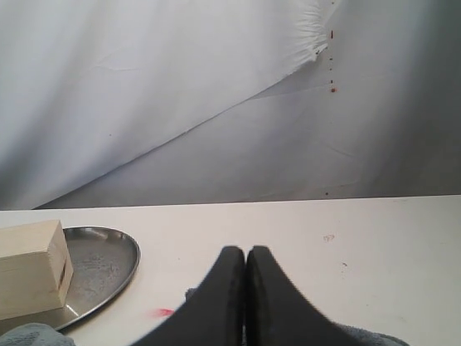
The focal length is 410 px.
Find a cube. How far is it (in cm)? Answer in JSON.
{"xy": [23, 267], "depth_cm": 45.7}
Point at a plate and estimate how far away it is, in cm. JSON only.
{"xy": [104, 253], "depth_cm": 59.3}
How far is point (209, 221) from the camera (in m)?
0.66
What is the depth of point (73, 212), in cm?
75.4
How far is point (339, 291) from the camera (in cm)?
46.6
